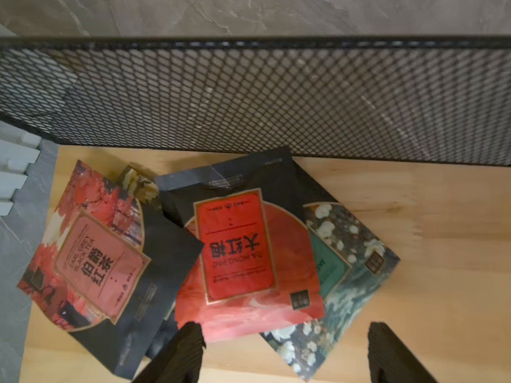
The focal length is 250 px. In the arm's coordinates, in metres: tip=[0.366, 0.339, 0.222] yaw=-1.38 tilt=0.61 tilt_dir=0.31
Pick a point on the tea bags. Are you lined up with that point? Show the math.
Tea bags: pixel (240, 254)
Where the gripper would land if lowered straight down: (288, 305)
Error right in the image ≈ -0.026 m
Error up in the image ≈ 0.024 m
Image right, in the arm's axes = (cos(yaw), sin(yaw)) = (cos(-1.38), sin(-1.38)) = (0.190, -0.982)
Image up, in the arm's axes = (-sin(yaw), cos(yaw)) = (0.982, 0.190)
Move = error right · image right + error up · image up = -0.026 · (0.190, -0.982) + 0.024 · (0.982, 0.190) = (0.019, 0.030) m
Target = tip + move = (0.366, 0.339) + (0.019, 0.030) = (0.385, 0.369) m
Length of the move = √(0.019² + 0.030²) = 0.036 m
Lined up (within 0.02 m)? 0.036 ≥ 0.02, so no
